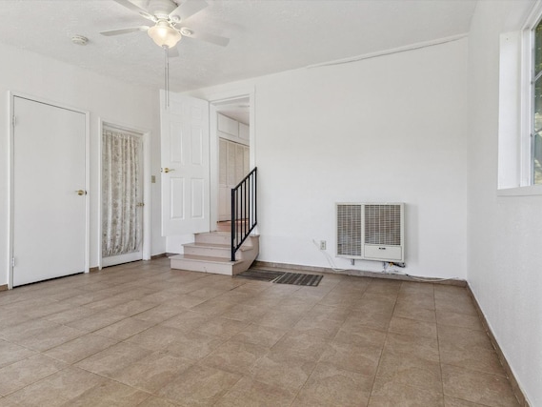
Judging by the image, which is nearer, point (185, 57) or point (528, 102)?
point (528, 102)

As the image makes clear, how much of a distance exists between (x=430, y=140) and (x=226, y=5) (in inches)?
99.1

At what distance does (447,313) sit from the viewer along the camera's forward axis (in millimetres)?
2495

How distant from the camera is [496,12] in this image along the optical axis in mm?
1955

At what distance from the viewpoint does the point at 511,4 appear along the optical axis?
1663 millimetres

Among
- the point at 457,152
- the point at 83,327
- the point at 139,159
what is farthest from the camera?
the point at 139,159

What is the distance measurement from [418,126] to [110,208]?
13.8ft

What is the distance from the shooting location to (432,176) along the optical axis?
337 centimetres

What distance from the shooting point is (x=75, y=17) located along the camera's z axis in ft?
9.49

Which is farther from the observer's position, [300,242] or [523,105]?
[300,242]

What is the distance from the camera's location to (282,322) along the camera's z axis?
2348mm

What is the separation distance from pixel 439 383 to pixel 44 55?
492cm

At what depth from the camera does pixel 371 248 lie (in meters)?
3.44

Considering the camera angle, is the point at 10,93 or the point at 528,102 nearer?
the point at 528,102

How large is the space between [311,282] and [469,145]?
221 centimetres

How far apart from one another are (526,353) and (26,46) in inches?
197

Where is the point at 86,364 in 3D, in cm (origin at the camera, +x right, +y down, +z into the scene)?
(-106, 93, 177)

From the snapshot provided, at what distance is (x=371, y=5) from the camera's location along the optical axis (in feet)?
8.82

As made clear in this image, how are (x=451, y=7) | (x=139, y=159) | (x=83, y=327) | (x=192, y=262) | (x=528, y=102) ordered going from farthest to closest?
(x=139, y=159)
(x=192, y=262)
(x=451, y=7)
(x=83, y=327)
(x=528, y=102)

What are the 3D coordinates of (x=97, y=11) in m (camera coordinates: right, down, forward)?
(-1.58, -1.74, 2.80)

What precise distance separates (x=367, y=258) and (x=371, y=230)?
1.08 feet

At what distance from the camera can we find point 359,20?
293 cm

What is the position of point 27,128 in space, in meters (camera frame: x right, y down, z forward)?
(-2.77, -0.85, 3.50)
